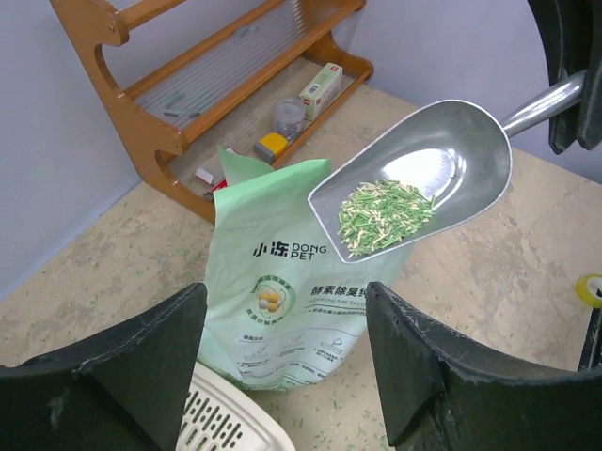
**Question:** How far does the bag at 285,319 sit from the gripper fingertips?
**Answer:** 20.4 centimeters

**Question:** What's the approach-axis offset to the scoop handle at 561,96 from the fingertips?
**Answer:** 14.8 centimeters

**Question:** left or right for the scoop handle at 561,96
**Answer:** Right

